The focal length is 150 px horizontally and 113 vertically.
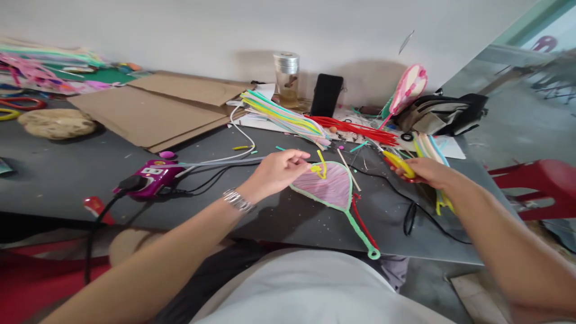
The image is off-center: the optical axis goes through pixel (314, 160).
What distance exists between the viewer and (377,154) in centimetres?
44.0

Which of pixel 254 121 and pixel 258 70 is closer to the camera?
pixel 254 121

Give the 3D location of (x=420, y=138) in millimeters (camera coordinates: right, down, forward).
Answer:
(336, -93, 463)

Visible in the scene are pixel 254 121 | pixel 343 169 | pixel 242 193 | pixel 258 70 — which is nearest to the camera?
pixel 242 193

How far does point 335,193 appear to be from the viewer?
1.105 ft

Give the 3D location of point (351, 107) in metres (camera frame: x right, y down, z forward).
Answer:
(0.143, -0.270, 0.557)

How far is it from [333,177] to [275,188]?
0.178m

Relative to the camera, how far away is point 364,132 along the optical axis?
468 mm

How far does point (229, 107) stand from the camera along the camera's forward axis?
1.536ft

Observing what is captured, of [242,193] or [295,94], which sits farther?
[295,94]

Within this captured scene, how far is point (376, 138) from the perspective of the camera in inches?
18.36

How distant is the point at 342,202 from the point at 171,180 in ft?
1.223

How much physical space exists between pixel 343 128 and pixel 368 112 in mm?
150

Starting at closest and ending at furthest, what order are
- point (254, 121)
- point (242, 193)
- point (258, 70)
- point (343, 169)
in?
1. point (242, 193)
2. point (343, 169)
3. point (254, 121)
4. point (258, 70)

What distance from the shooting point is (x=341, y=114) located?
0.545 meters

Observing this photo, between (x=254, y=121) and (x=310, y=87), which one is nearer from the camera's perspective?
(x=254, y=121)

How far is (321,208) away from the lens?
12.70 inches

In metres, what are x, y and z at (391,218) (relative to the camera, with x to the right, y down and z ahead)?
(0.172, 0.168, 0.325)

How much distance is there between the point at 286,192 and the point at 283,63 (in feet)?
1.456

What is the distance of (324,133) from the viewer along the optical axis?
40.2 centimetres

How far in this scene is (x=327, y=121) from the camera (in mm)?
470

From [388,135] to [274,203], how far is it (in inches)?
16.84

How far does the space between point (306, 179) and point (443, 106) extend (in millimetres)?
469
